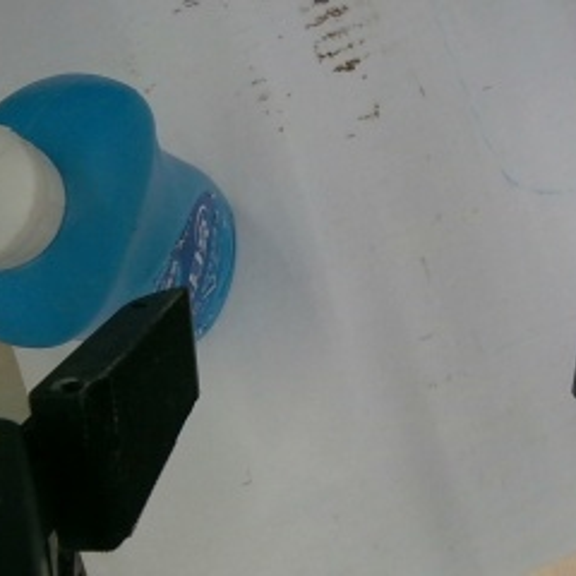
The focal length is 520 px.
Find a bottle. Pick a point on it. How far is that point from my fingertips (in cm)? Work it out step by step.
Where the fingertips would meet: at (378, 318), depth ≈ 11.2 cm
Bottle: at (61, 219), depth ≈ 12.7 cm
Ahead = object depth - fingertip depth = 12.7 - 11.2 = 1.5 cm
Right of the fingertips ≈ -7.6 cm
Down from the fingertips ≈ -2.3 cm
Total distance = √(ahead² + right² + down²) = √(1.5² + (-7.6)² + (-2.3)²) = 8.1 cm
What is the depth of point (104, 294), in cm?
14.2
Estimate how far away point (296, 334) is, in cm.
29.9
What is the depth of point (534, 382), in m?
0.300
